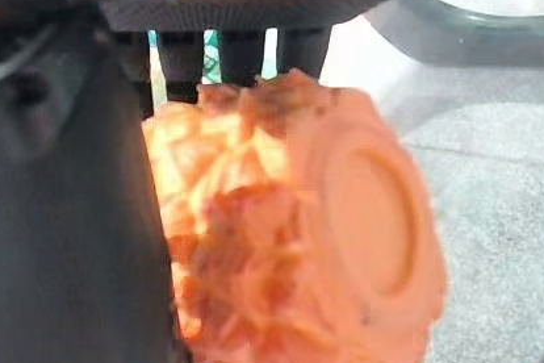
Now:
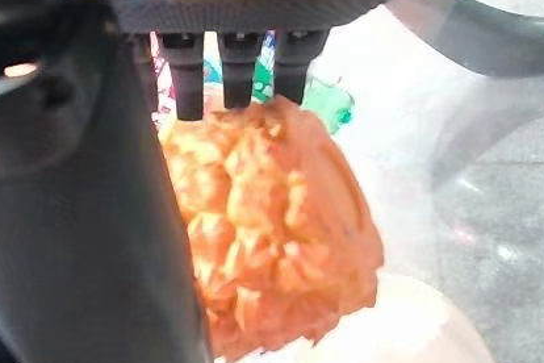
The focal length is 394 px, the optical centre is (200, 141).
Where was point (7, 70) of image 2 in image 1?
moved
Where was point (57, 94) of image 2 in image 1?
on the gripper
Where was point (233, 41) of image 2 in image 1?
on the gripper
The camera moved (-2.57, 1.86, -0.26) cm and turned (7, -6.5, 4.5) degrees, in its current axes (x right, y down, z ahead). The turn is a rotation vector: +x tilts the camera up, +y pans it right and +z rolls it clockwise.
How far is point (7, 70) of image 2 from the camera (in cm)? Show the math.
Same point in image 1: it moved, so can't triangulate
Depth ≈ 5.2 cm
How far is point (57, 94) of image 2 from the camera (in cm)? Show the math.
Same point in image 1: it moves with the camera, so can't triangulate
Depth ≈ 4.9 cm
